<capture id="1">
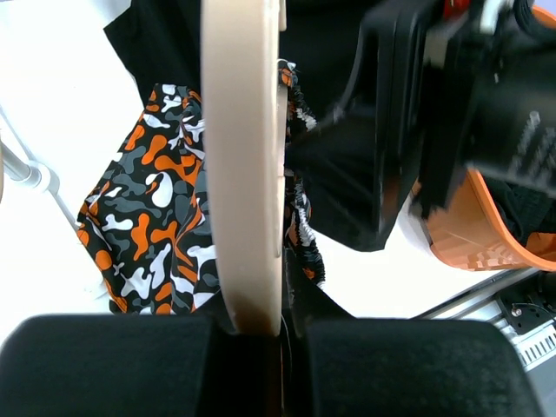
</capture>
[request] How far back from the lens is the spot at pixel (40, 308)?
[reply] Roughly 16.8 inches
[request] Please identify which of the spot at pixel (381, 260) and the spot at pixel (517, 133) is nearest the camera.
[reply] The spot at pixel (517, 133)
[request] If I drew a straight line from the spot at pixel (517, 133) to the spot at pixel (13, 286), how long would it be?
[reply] Roughly 21.3 inches
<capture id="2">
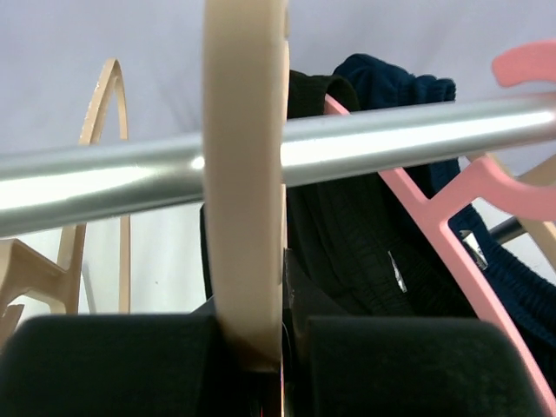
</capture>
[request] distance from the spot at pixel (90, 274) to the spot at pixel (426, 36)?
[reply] Roughly 24.9 inches
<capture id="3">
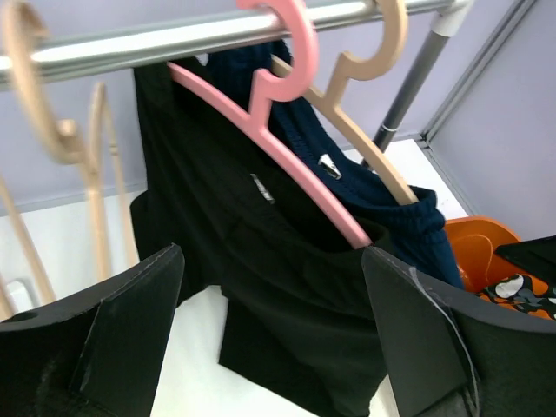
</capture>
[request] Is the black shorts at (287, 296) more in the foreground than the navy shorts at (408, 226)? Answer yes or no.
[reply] No
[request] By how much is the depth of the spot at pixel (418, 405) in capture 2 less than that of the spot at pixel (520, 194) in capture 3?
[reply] 29.8 inches
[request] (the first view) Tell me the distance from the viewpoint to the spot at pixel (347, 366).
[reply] Roughly 1.2 inches
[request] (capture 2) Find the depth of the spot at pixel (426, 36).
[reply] Roughly 17.7 inches
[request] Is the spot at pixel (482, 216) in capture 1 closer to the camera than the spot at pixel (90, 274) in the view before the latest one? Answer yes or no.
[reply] Yes
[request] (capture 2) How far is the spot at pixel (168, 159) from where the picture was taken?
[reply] Roughly 3.3 inches
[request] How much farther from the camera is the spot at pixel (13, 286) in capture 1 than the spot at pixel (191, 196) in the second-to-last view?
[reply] 13.5 inches
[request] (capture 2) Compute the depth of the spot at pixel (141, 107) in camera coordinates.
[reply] Roughly 19.8 inches
